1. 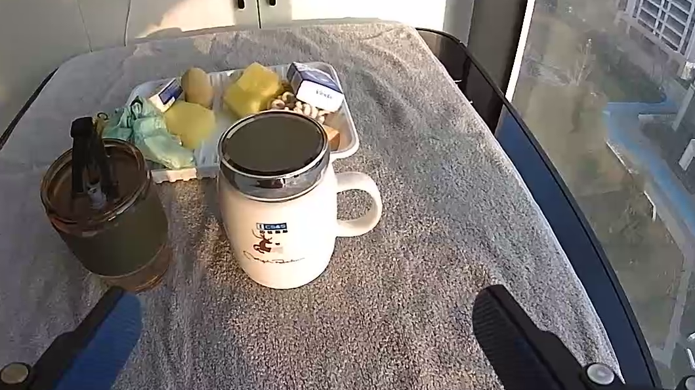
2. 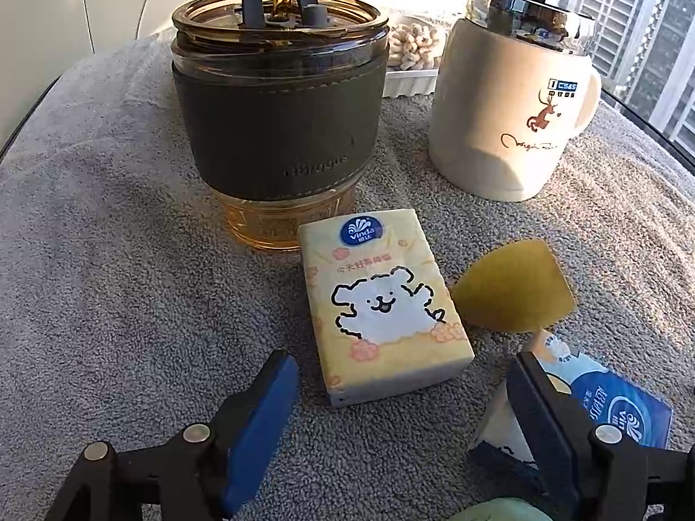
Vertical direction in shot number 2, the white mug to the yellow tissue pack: down.
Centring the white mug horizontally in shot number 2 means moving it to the left.
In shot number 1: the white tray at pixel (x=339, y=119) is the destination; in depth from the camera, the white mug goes farther
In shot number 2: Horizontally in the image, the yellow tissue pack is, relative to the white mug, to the left.
